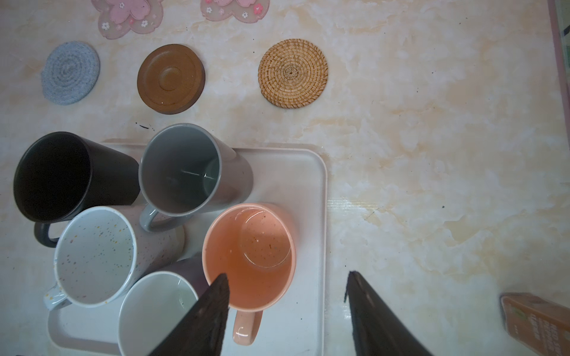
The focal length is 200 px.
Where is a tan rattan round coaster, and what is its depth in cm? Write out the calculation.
Position in the image: (294, 68)
Edge pixels: (258, 73), (327, 73)
Apparent size = 327 − 258 = 69 px
True size ≈ 10.6 cm
Distance = focal length × true size ÷ apparent size = 200 × 10.6 ÷ 69 = 30.7 cm
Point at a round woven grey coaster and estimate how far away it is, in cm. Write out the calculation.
Position in the image: (70, 73)
Edge pixels: (57, 103), (83, 42)
Apparent size = √((83 − 57)² + (103 − 42)²) = 66 px
True size ≈ 10.9 cm
Distance = focal length × true size ÷ apparent size = 200 × 10.9 ÷ 66 = 33.0 cm
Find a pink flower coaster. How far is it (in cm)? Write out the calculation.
Position in the image: (246, 14)
Edge pixels: (201, 11), (267, 11)
Apparent size = 267 − 201 = 66 px
True size ≈ 11.5 cm
Distance = focal length × true size ÷ apparent size = 200 × 11.5 ÷ 66 = 34.8 cm
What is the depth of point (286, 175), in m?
0.286
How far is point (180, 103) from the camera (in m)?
0.309
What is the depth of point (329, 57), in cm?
30.9
